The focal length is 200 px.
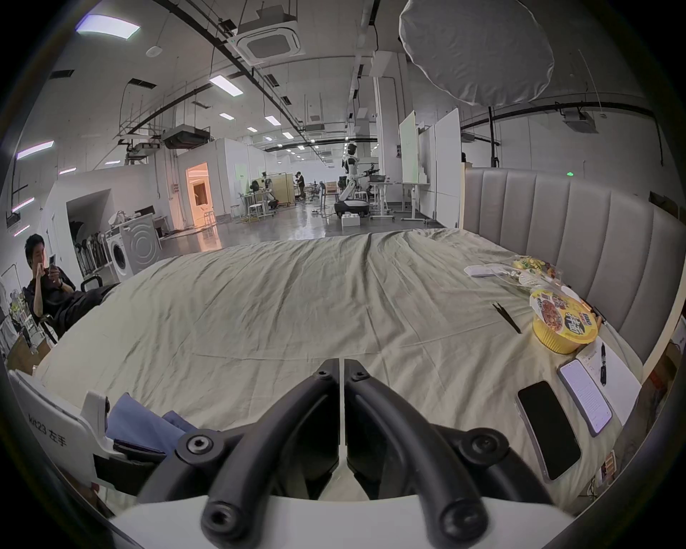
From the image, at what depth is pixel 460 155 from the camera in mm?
1952

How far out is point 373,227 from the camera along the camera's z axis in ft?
11.004

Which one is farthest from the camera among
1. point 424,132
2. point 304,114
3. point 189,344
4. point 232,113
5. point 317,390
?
point 304,114

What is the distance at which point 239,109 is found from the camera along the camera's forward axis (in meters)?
4.902

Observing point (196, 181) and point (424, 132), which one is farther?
point (196, 181)

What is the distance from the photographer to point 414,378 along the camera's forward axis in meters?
0.264

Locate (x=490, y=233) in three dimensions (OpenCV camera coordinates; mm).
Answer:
(678, -190, 766)

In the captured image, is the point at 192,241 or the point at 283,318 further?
the point at 192,241

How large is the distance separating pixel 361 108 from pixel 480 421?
25.574 feet

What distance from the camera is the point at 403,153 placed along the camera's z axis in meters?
3.725

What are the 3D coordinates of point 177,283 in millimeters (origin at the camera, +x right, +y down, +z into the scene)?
(-643, 33, 616)

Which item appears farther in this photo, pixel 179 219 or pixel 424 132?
pixel 179 219

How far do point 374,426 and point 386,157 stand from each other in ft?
20.258

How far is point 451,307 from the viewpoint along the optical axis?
407mm

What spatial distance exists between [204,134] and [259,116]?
2.135 m

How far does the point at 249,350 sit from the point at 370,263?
0.451 metres

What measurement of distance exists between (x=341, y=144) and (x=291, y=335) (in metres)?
7.700

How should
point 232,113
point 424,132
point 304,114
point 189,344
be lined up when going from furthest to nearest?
point 304,114
point 232,113
point 424,132
point 189,344

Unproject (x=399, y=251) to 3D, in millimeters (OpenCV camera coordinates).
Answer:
(209, -87, 731)

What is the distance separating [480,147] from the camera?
6.313 metres

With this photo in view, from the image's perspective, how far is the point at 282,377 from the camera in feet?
0.915

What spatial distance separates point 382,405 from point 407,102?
6.905 metres

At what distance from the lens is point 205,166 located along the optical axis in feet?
17.868
